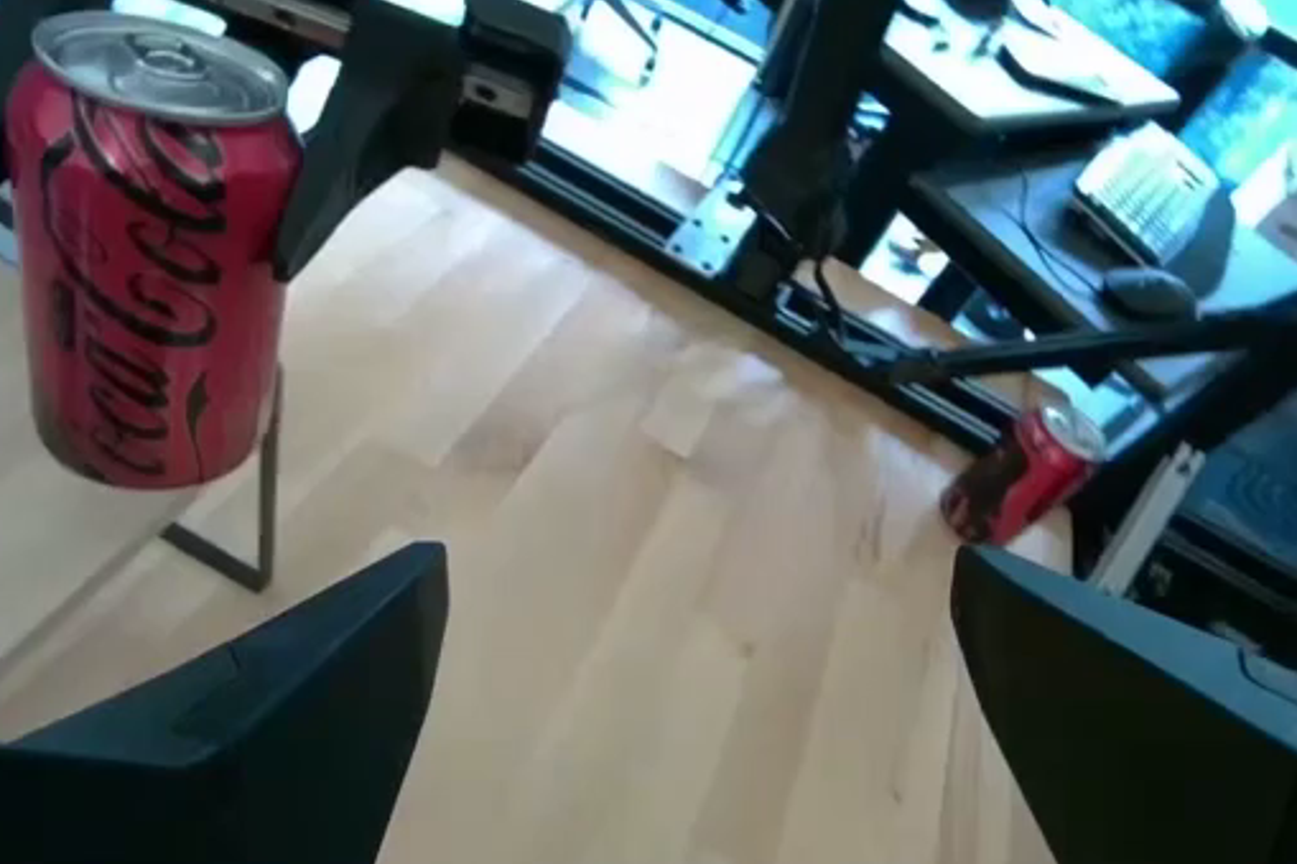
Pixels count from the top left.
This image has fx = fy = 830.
Work out how long the red can located at 151,141 is. Roughly is fine. -> Approx. 12 cm.
In this picture, how far from the camera is the red can located at 151,141? Roughly is fine. -> Approx. 18 cm.
